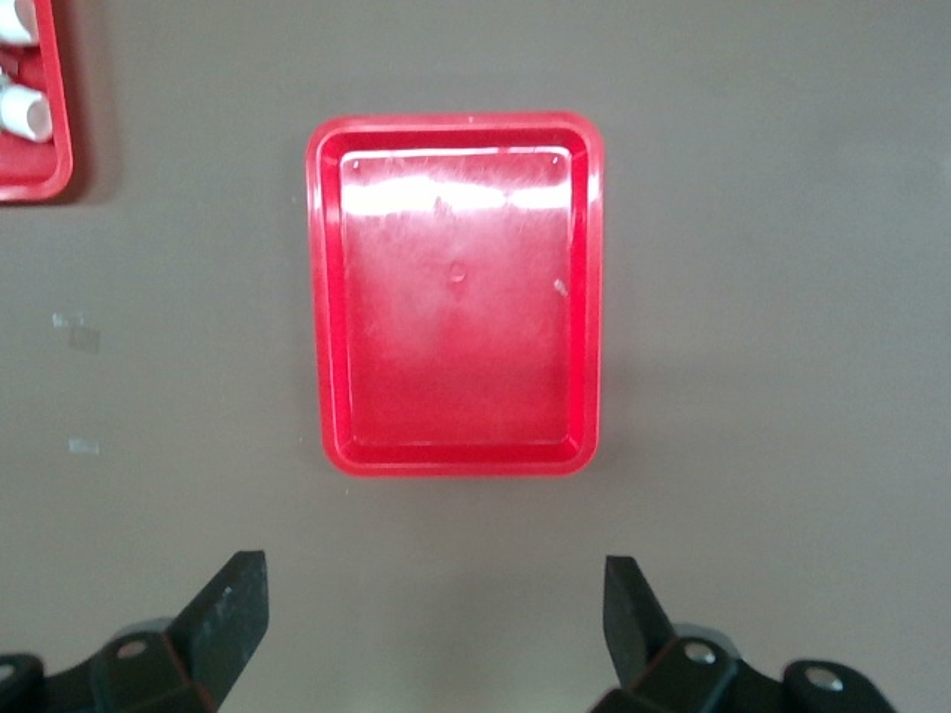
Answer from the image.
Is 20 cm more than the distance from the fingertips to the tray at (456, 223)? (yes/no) No.
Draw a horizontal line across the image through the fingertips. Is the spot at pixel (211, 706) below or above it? Below.
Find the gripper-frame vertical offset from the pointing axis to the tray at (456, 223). 14.2 cm up.
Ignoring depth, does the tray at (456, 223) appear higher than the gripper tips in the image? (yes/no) Yes.
